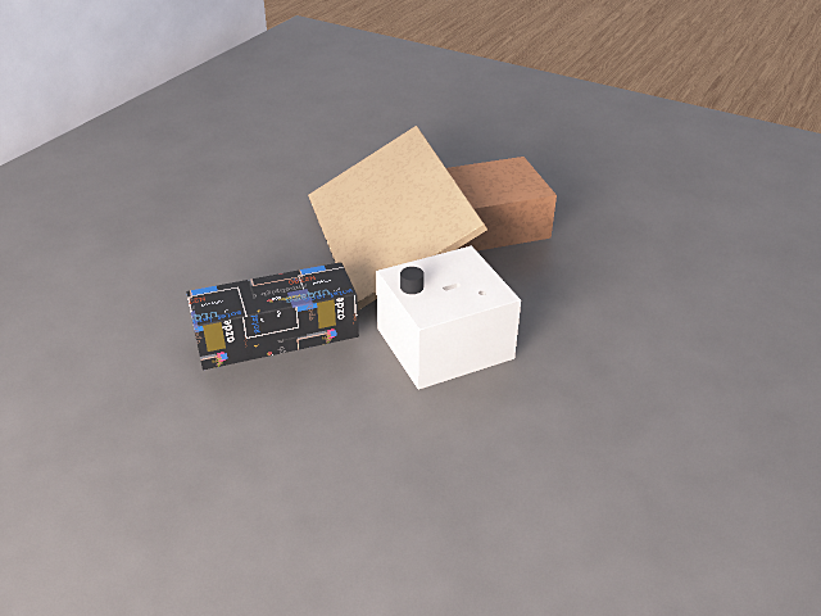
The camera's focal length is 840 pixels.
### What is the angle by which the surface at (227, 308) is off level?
0°

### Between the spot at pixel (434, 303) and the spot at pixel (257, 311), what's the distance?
11 cm

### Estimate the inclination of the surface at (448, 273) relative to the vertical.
90°

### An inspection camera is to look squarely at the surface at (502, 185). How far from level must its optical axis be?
90°

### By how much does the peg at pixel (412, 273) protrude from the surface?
1 cm

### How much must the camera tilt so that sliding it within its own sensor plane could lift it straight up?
39°

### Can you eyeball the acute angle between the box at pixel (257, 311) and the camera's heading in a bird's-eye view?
71°

